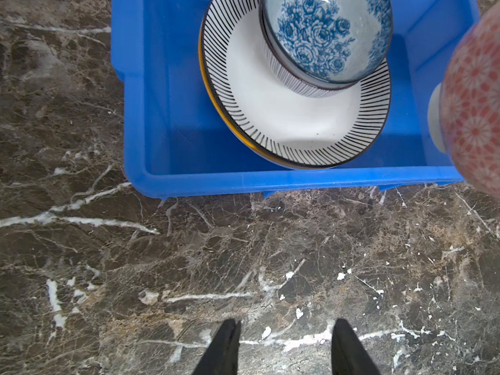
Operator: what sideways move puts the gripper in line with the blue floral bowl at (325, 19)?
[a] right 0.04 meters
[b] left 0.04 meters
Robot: [a]
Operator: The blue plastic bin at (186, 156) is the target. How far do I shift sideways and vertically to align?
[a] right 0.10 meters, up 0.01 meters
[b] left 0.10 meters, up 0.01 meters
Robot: [b]
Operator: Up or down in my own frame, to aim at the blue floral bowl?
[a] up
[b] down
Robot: [a]
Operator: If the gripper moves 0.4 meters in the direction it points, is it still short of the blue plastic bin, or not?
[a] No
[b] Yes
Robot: [a]
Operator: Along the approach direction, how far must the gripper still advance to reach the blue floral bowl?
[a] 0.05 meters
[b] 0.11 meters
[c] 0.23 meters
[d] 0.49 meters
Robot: [c]
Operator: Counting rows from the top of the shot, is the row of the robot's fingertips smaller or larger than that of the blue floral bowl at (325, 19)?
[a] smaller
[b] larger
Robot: [b]
